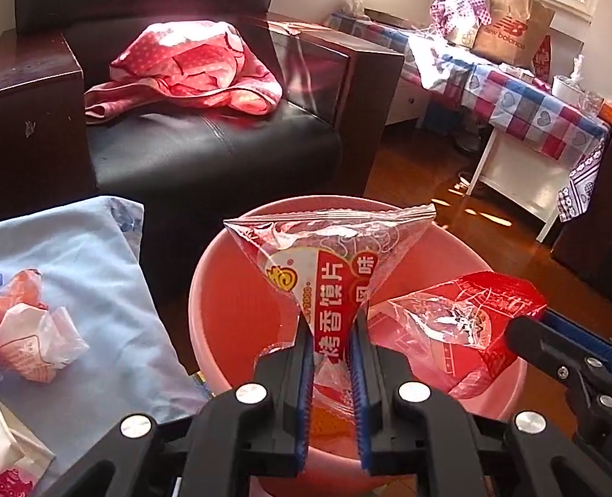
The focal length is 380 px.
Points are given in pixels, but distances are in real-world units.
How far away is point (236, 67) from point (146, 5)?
0.329 meters

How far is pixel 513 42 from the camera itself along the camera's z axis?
4.178 feet

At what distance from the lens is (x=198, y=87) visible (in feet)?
2.588

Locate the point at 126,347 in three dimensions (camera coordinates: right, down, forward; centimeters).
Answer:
(-11.0, 6.1, 20.7)

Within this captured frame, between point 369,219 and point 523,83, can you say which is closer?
point 369,219

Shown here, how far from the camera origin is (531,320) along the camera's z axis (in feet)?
0.460

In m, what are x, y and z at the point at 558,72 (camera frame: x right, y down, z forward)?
(1.305, -0.909, 1.474)

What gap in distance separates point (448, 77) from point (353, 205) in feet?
4.069

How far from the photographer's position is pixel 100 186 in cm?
54.3

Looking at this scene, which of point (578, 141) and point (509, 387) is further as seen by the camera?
point (578, 141)

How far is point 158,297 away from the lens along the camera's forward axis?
0.716 metres

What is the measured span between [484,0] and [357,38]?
0.897 metres

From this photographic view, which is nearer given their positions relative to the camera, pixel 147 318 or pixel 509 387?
pixel 509 387

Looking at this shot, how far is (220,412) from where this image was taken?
0.242 ft

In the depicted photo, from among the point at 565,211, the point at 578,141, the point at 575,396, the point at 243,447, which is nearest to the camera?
the point at 243,447

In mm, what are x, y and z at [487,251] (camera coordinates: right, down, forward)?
(611, 16, 1172)

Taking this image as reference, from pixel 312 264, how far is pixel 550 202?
142.7 centimetres

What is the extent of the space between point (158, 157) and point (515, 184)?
1.272 metres

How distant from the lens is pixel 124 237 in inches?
11.15

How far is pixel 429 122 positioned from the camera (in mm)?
1887

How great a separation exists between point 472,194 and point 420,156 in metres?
0.333

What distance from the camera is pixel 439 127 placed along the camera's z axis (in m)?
1.894

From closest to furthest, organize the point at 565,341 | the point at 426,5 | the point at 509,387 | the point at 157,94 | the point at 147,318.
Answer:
the point at 565,341 < the point at 509,387 < the point at 147,318 < the point at 157,94 < the point at 426,5
